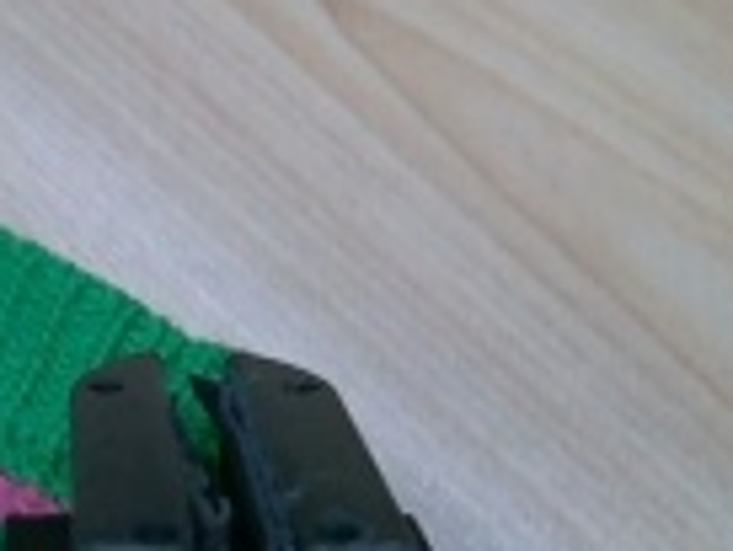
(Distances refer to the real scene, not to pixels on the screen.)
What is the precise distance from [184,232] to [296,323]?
1.8 cm

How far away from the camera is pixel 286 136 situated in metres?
0.148

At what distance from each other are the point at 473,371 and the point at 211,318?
3.0 centimetres

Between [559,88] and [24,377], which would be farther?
[559,88]

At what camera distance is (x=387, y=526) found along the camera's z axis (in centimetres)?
7.9

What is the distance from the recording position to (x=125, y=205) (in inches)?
5.48

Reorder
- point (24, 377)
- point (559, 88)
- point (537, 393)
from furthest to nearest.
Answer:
point (559, 88), point (537, 393), point (24, 377)

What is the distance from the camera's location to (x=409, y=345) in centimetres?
13.6

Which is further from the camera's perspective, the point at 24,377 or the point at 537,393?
the point at 537,393

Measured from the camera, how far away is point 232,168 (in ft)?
0.473

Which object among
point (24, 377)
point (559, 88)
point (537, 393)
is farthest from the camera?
point (559, 88)

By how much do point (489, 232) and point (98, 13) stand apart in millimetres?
58

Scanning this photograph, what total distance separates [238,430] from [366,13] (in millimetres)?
84

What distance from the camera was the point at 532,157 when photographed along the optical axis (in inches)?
5.99

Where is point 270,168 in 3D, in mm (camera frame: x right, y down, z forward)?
(-12, -13, 145)

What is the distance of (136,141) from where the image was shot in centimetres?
14.4

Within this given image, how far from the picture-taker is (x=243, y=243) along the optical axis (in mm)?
139

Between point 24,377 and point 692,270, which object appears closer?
point 24,377

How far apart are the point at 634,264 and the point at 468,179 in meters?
0.022

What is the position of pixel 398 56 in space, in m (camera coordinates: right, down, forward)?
(0.003, -0.028, 0.157)

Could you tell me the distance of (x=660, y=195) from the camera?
6.00 inches

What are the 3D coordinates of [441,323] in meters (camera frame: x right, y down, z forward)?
(0.008, 0.006, 0.138)
